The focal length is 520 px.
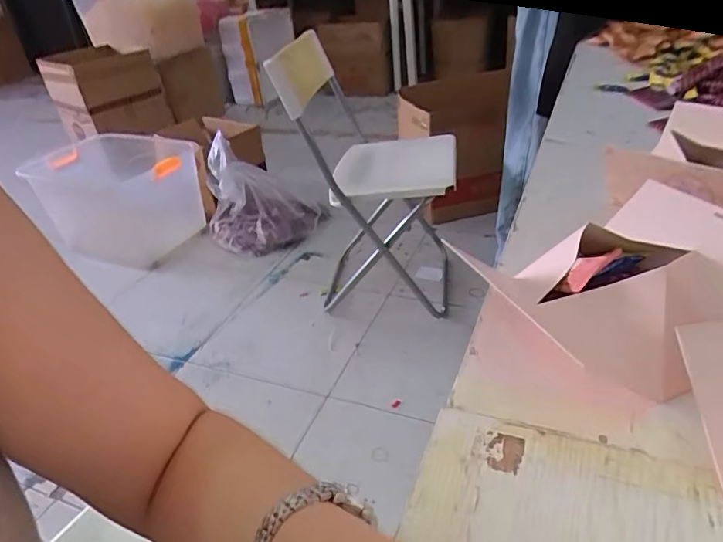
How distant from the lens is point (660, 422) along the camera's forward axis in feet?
1.01

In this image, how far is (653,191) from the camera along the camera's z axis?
43.4 cm

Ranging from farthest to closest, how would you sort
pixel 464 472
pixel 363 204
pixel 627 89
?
pixel 363 204 > pixel 627 89 > pixel 464 472

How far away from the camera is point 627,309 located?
0.33m

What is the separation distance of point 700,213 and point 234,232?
67.67 inches

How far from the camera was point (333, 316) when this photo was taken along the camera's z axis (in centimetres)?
156.1

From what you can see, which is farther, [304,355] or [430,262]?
[430,262]

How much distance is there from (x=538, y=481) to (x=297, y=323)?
1.38 metres

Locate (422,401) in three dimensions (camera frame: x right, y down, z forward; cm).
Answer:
(14.7, 31.3, 124.8)

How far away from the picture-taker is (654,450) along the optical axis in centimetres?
29.8

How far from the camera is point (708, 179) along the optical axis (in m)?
0.42

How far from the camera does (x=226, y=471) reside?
0.27m

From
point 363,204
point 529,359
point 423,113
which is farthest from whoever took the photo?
point 423,113

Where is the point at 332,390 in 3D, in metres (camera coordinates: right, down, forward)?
(-0.077, 0.316, 1.386)

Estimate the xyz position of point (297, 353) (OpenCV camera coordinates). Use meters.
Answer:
(-0.193, 0.249, 1.565)

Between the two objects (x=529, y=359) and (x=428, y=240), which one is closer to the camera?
(x=529, y=359)

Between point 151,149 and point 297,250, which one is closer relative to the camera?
point 297,250

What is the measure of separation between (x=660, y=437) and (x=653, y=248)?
0.15m

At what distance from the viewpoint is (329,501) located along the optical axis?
233mm

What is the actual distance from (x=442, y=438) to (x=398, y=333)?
1.18 metres

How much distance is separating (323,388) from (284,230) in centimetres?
67.9

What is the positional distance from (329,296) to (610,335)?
1385 mm

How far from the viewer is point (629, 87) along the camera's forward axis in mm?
808
